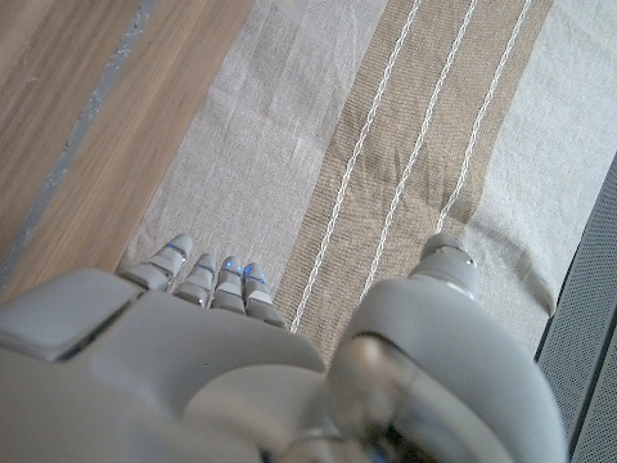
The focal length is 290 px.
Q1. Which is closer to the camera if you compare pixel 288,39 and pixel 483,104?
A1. pixel 288,39

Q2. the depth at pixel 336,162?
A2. 21.7 inches

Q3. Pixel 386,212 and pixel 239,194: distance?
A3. 11.2 inches

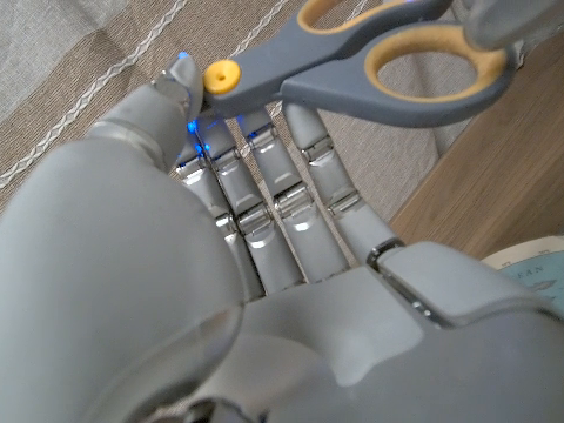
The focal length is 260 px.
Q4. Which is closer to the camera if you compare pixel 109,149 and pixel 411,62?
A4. pixel 109,149

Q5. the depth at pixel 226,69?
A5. 4.1 inches

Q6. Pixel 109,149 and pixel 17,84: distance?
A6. 17.4 inches

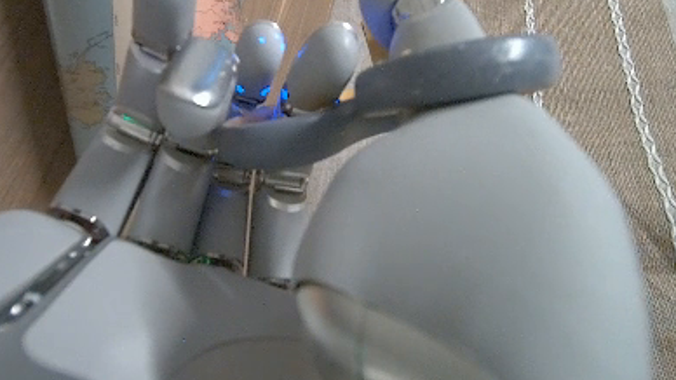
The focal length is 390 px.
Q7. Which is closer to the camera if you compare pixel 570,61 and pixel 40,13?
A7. pixel 40,13

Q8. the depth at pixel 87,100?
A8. 8.9 inches

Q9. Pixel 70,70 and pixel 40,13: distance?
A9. 3.6 inches

